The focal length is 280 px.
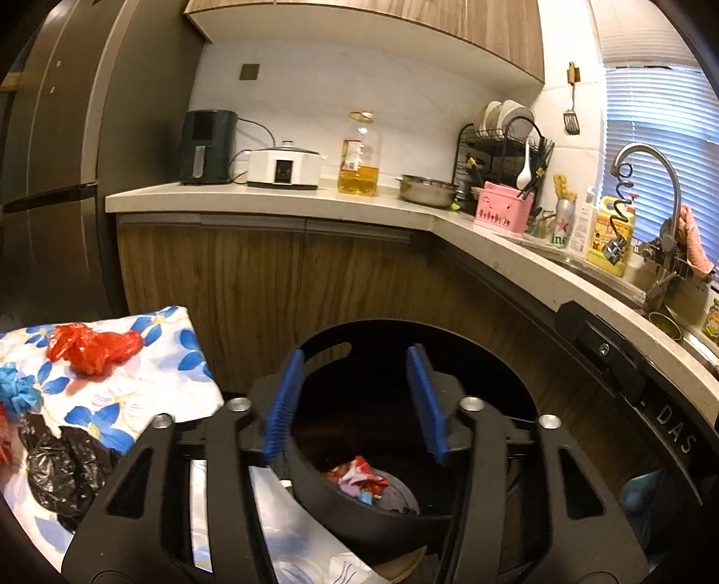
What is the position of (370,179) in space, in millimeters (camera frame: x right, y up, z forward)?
(51, 405, 991)

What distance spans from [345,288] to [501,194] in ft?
1.721

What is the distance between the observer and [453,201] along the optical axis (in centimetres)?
108.4

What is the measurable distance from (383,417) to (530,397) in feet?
0.664

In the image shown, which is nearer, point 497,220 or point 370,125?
point 497,220

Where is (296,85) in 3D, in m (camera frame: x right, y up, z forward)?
(-0.272, 0.905, 0.971)

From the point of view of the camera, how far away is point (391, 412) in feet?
1.110

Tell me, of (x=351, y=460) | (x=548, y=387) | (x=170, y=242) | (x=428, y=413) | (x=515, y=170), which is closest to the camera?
(x=428, y=413)

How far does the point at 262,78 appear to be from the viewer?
0.926 meters

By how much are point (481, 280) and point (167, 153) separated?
122.2cm

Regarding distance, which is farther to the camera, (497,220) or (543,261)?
(497,220)

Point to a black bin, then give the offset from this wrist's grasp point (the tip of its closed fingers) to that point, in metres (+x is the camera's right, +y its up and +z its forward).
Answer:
(342,508), offset (-0.008, -0.096, -0.009)

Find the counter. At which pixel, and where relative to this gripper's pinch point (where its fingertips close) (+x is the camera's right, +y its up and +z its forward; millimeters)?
[270,198], offset (-217, 256, 512)

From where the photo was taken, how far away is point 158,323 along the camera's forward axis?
33.4 centimetres

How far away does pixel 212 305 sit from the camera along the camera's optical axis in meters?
0.738

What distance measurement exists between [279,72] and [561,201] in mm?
1287

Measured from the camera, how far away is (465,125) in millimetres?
1151

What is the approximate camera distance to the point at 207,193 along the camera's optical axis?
605 millimetres

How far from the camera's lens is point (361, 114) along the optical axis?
2.953ft
